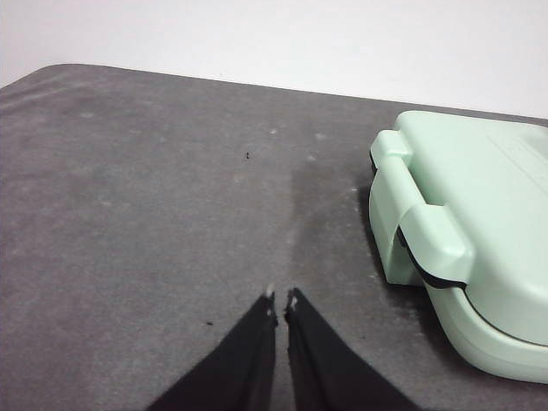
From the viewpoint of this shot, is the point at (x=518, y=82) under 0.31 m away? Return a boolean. False
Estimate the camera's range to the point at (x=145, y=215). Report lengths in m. 0.346 m.
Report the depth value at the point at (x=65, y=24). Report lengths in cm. 65.1 cm.
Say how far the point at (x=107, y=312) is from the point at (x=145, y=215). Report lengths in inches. 4.2 in.
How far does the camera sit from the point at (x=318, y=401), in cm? 7.4 cm.
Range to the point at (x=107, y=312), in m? 0.257 m.
